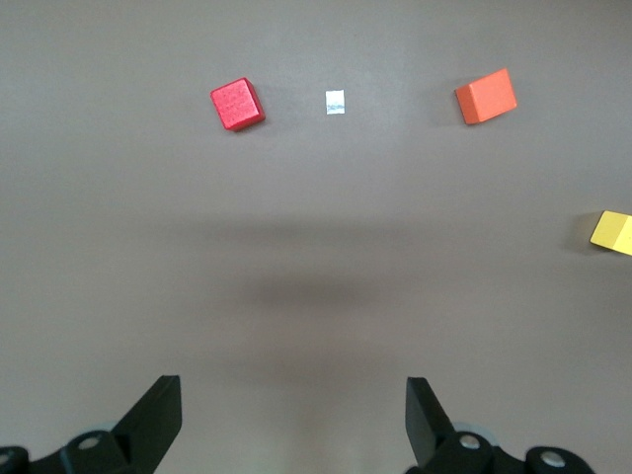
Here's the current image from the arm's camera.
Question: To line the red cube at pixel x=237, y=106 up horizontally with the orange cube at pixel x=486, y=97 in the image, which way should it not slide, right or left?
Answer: left

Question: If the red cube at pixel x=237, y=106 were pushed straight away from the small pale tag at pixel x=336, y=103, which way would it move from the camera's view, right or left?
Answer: left

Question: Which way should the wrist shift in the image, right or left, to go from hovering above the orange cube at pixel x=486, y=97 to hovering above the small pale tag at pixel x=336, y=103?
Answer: left

